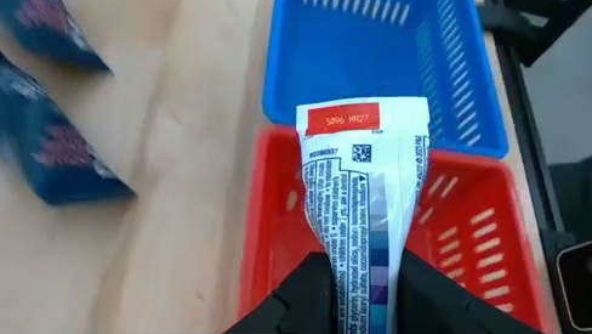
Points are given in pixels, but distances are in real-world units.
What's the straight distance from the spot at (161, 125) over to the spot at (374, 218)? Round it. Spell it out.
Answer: fifteen centimetres
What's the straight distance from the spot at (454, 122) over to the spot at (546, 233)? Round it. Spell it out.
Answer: nine centimetres
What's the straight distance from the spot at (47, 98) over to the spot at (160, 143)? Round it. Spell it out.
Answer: five centimetres
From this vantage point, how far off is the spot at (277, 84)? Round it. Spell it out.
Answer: sixteen centimetres
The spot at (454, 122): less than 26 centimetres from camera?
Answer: yes
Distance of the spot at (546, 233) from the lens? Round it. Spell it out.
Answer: twenty-two centimetres
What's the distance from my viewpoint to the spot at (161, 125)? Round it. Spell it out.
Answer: twenty-one centimetres
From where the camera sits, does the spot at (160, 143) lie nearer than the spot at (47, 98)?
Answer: no
